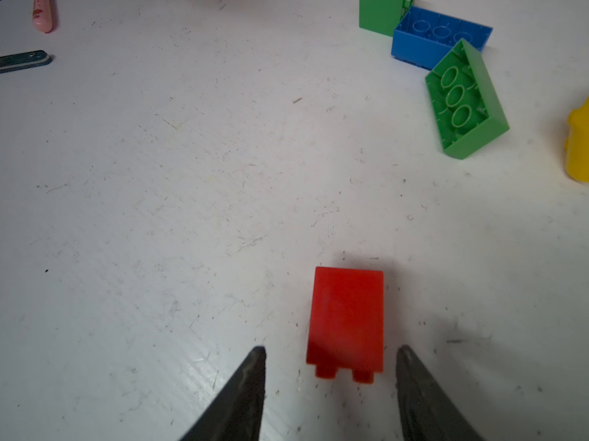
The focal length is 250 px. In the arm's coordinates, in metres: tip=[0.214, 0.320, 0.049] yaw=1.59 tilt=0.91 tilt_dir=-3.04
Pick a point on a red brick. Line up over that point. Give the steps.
Red brick: at (345, 316)
Where the gripper would land: (334, 358)
Error right in the image ≈ 0.004 m
Error up in the image ≈ 0.015 m
Image right, in the arm's axes = (cos(yaw), sin(yaw)) = (cos(1.59), sin(1.59)) = (-0.019, 1.000)
Image up, in the arm's axes = (-sin(yaw), cos(yaw)) = (-1.000, -0.019)
Move = error right · image right + error up · image up = 0.004 · (-0.019, 1.000) + 0.015 · (-1.000, -0.019) = (-0.015, 0.004) m
New position = tip + move = (0.214, 0.320) + (-0.015, 0.004) = (0.199, 0.324) m
Length of the move = √((-0.015)² + 0.004²) = 0.016 m
Lined up to begin with (within 0.02 m)? 0.016 < 0.02, so yes
